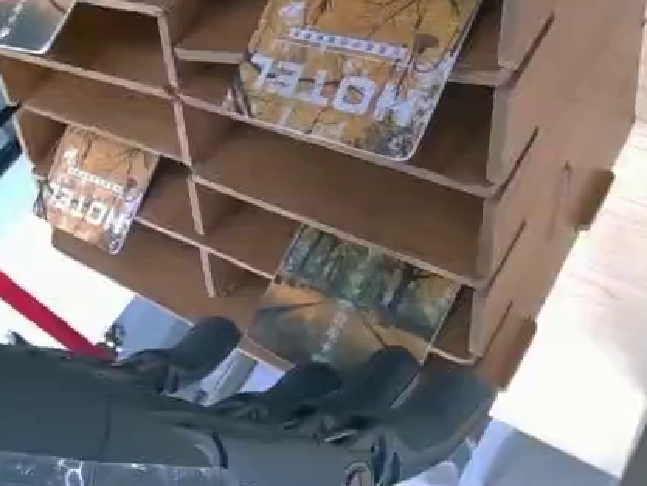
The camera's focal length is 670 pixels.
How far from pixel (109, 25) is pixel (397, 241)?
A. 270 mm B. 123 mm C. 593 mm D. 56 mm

B.

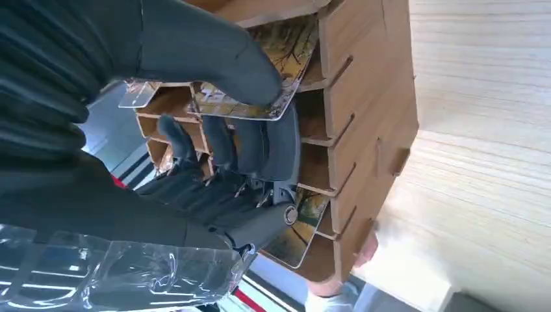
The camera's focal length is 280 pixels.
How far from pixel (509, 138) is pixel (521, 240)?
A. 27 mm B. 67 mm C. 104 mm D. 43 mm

C.

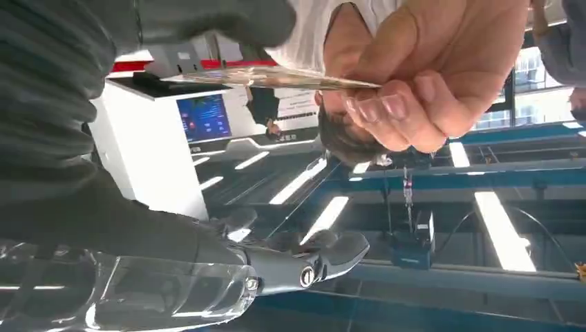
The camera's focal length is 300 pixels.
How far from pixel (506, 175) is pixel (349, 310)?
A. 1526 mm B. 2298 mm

B.

